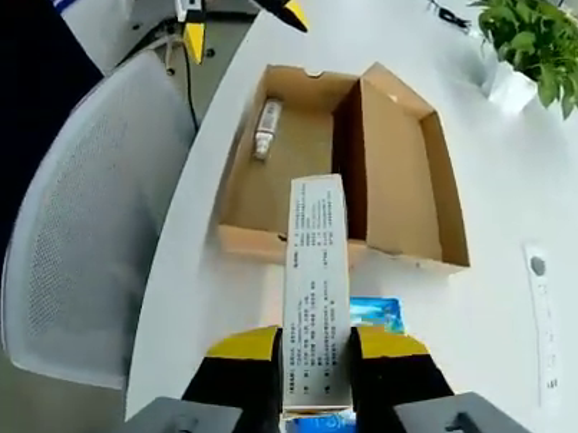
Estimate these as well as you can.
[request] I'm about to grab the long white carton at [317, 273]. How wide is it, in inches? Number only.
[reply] 1.1
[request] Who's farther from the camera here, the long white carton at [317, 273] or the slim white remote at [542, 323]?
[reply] slim white remote
